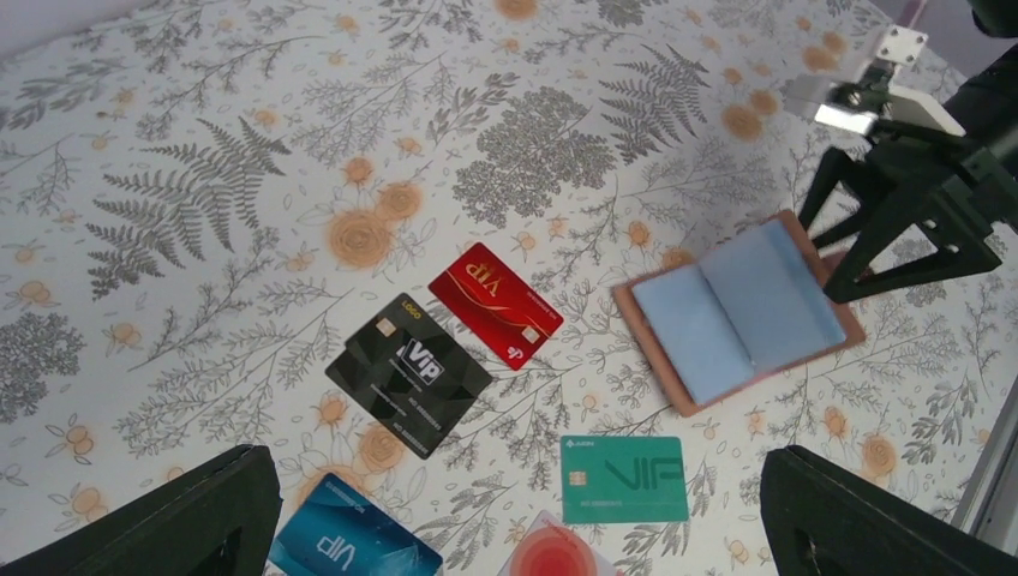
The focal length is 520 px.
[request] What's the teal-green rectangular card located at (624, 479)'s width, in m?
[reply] Around 0.054 meters across.
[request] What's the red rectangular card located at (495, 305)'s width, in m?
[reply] Around 0.052 meters across.
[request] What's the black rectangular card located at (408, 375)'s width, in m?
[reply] Around 0.088 meters across.
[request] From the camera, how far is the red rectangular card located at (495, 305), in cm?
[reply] 36.6 centimeters, roughly.
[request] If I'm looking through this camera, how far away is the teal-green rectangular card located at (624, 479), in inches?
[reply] Approximately 13.3 inches.
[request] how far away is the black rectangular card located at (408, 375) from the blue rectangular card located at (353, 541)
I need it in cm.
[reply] Just about 10.1 centimeters.
